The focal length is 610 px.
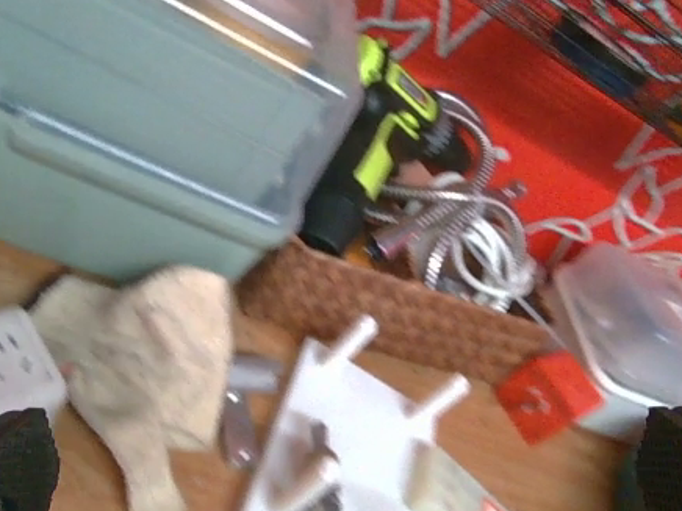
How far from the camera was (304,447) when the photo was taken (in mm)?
402

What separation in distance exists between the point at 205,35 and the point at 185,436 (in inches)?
9.09

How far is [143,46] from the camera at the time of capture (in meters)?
0.300

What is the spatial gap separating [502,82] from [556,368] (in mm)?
270

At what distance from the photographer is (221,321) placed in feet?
1.270

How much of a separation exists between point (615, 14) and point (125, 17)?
439 millimetres

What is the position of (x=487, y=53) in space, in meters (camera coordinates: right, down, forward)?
(0.136, -0.188, 0.557)

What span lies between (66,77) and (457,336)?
348mm

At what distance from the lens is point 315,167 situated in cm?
36.3

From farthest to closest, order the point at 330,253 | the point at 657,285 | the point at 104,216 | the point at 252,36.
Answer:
the point at 657,285 > the point at 330,253 > the point at 104,216 > the point at 252,36

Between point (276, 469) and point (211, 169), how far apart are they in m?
0.186

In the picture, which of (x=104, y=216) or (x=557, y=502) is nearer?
(x=104, y=216)

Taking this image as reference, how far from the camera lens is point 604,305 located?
1.931 ft

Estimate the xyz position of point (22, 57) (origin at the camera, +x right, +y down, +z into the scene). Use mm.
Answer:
(-161, -100, 300)

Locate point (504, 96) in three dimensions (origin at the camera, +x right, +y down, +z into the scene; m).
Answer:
(0.159, -0.155, 0.586)

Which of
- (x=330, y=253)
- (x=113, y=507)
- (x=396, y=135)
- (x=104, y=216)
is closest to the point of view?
(x=113, y=507)

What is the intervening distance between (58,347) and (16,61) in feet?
0.534

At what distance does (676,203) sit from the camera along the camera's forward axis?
2.199 ft

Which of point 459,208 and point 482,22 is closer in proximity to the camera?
point 459,208

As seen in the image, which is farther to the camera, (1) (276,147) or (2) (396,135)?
(2) (396,135)

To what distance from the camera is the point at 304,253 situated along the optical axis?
42.3 cm

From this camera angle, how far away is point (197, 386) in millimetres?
367

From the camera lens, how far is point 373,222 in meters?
0.492
